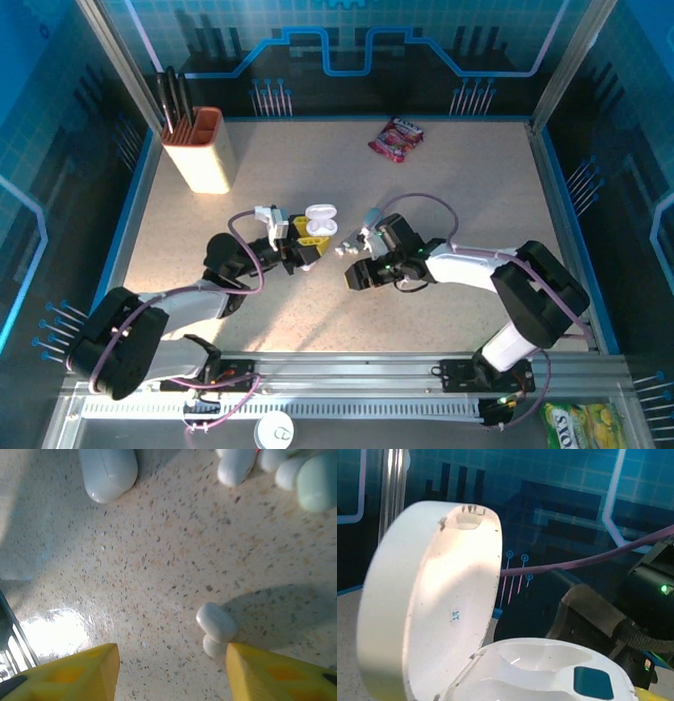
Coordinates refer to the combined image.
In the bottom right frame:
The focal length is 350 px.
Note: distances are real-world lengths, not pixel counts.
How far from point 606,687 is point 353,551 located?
831mm

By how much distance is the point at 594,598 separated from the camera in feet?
0.669

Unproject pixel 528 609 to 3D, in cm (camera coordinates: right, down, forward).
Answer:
(1.5, 2.2, 22.1)

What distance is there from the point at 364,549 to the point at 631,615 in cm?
72.6

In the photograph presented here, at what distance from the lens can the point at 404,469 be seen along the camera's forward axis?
84.0 centimetres

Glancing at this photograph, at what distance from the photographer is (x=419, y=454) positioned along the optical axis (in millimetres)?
826

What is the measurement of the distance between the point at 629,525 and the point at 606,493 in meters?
0.081

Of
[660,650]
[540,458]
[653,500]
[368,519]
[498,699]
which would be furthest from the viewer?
[368,519]

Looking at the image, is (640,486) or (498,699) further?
(640,486)

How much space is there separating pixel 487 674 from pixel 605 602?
6.02 inches

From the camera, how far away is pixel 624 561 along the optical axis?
711 millimetres

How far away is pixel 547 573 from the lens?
225mm

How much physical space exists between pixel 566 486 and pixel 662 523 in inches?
8.22

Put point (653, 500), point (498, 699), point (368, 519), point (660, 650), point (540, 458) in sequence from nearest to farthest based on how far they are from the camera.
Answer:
point (498, 699) → point (660, 650) → point (653, 500) → point (540, 458) → point (368, 519)

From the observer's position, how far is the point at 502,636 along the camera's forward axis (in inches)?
8.99

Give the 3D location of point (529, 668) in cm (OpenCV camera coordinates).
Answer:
(0.5, 2.1, 7.6)

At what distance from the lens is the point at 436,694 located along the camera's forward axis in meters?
0.068

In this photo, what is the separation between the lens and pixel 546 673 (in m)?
0.072

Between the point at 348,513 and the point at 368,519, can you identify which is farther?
the point at 368,519

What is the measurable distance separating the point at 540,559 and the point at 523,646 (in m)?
0.697

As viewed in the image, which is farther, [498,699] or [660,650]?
[660,650]

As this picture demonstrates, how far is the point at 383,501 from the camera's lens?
2.781ft

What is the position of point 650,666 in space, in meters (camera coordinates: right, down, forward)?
(0.104, 0.066, 0.240)
